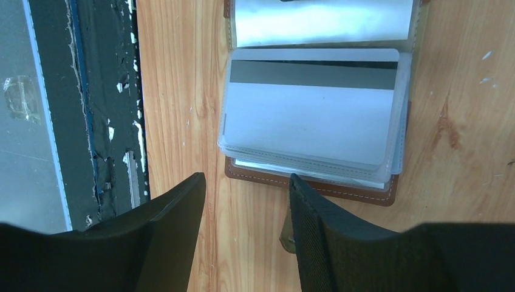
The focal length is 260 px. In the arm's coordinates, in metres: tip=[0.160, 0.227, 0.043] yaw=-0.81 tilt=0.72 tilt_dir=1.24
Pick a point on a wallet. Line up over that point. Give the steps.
Wallet: pixel (265, 166)
Spot straight below the gripper: (258, 167)
Offset right in the picture: about 0.006 m
Offset up in the picture: about 0.002 m
Picture right, in the arm's axes = (cos(yaw), sin(yaw)) = (cos(-0.81), sin(-0.81)) = (0.689, -0.724)
Picture up, in the arm's axes = (-sin(yaw), cos(yaw)) = (0.724, 0.689)
Move = offset right * picture right + offset up * picture up = 0.006 * (0.689, -0.724) + 0.002 * (0.724, 0.689) = (0.006, -0.003) m
Goal = tip + move = (0.160, 0.227) + (0.006, -0.003) = (0.166, 0.224) m
Length of the move = sqrt(0.006^2 + (-0.003)^2) = 0.007 m
Lined up already (within 0.02 m)? 0.007 < 0.02, so yes
